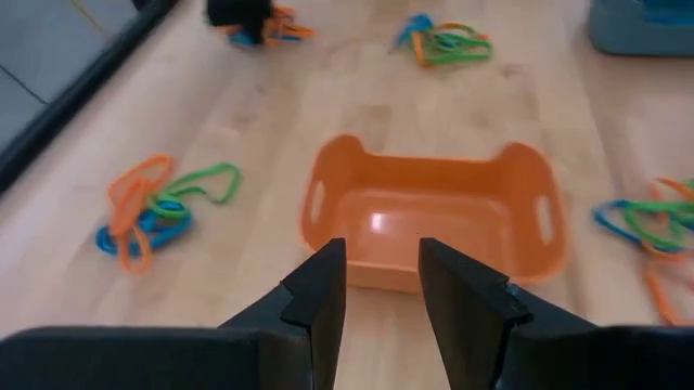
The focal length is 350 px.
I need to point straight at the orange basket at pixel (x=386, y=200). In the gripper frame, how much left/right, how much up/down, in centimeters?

You'd move 1.9 centimeters right and 4.3 centimeters down.

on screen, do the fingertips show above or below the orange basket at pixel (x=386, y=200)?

The fingertips appear below the orange basket at pixel (x=386, y=200) in the image.

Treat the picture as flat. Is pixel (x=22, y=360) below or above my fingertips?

Pixel (x=22, y=360) appears below the fingertips in the picture.

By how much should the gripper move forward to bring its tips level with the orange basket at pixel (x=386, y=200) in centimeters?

Estimated 16.9 centimeters.

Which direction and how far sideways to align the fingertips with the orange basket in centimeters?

About 1.9 centimeters right.

